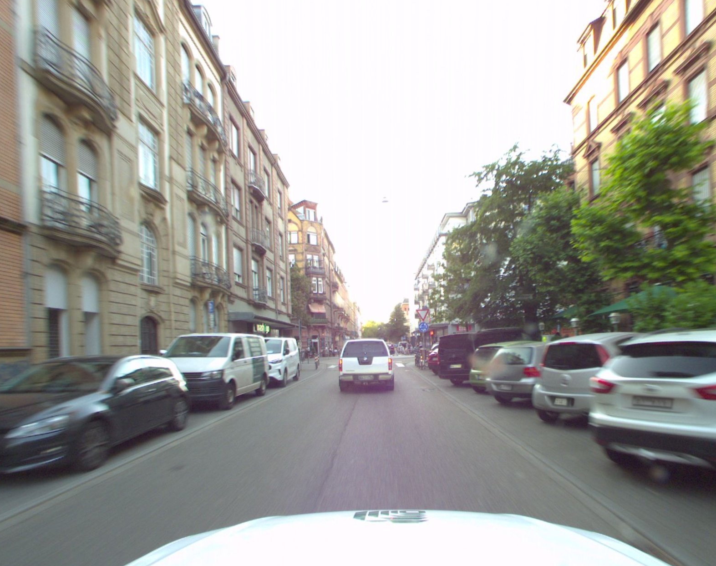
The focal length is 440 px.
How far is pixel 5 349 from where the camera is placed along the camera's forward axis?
365 inches

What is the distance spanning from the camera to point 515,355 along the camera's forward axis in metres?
9.78

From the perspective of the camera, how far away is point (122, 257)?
13602mm

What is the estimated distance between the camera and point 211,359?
1086 centimetres

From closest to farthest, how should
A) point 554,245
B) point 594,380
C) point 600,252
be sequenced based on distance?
point 594,380, point 600,252, point 554,245

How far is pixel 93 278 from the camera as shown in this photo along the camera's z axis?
12.8m

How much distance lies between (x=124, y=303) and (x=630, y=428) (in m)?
13.6

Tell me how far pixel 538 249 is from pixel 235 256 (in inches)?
629

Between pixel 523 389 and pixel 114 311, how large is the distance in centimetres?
1145

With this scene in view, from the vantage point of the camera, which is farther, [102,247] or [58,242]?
[102,247]

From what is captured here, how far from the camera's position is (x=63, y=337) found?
13.3 meters

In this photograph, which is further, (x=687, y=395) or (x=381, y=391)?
(x=381, y=391)

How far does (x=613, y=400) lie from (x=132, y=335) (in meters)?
13.5

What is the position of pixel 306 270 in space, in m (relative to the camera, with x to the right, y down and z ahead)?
(-6.78, -1.28, 61.48)

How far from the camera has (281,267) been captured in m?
36.5

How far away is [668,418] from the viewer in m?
4.02

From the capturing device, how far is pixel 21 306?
9947 mm

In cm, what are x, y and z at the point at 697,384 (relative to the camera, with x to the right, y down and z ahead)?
(321, 95, 390)

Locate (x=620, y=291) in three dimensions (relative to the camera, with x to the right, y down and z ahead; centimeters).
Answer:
(1341, 48, 2186)

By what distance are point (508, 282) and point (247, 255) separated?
49.3 ft

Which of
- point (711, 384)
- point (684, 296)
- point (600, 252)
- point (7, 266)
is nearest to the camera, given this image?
point (711, 384)

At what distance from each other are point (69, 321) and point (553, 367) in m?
11.4

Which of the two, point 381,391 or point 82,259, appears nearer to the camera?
point 82,259
